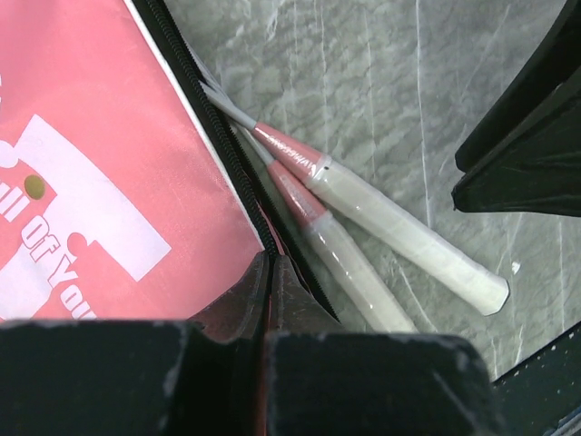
Need to know how much deeper the surface at <426, 240> is than the surface at <106, 114>. (Unit: cm) No need to be exact.
4
How far does the camera sit from the surface at <73, 126> in cm? No need to be exact.
19
How far into the scene is the surface at <443, 300>, counting from the camera in cm? No need to be exact.
27
At what distance from the camera does the surface at <513, 241> appear in cm? No need to be exact.
28
